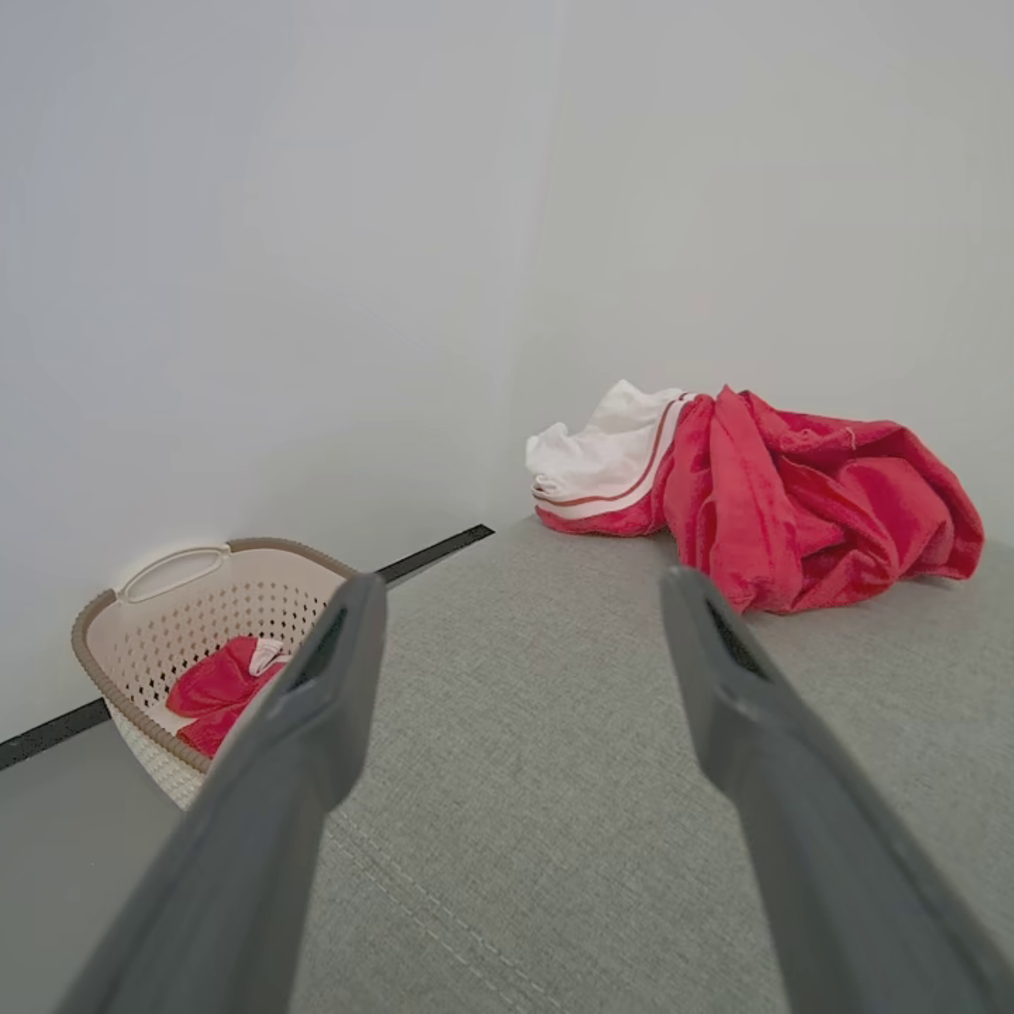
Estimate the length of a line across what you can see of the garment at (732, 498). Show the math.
Physical span: about 27.9 cm
Opposite edges: (526, 454), (980, 551)
Span in pixels = sqrt((980 - 526)^2 + (551 - 454)^2) = 464 px
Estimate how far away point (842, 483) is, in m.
0.389
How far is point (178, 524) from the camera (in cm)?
64.8
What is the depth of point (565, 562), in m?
0.406
